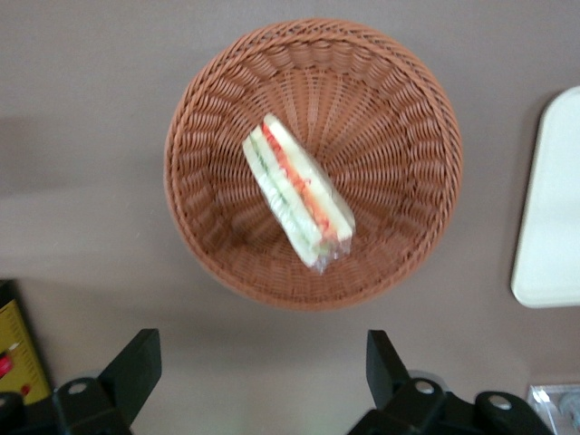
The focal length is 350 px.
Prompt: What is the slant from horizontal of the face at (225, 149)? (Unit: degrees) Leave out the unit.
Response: 1

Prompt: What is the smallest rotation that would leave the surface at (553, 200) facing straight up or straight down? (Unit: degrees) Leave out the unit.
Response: 1

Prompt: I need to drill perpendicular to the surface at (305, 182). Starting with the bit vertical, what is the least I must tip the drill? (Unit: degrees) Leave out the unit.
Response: 43

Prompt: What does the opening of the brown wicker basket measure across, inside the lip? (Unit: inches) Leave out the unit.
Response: 10.8

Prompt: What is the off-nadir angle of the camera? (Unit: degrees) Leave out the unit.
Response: 20

